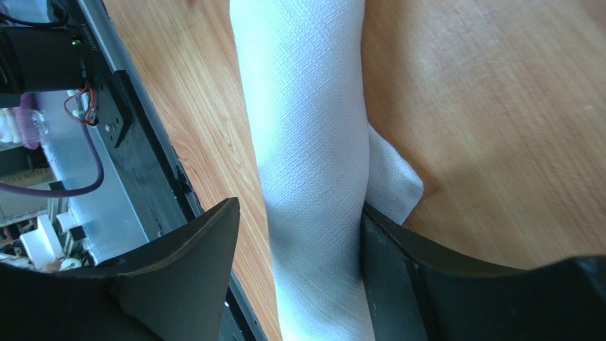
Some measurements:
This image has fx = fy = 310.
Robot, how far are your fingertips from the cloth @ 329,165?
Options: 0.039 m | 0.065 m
0.039 m
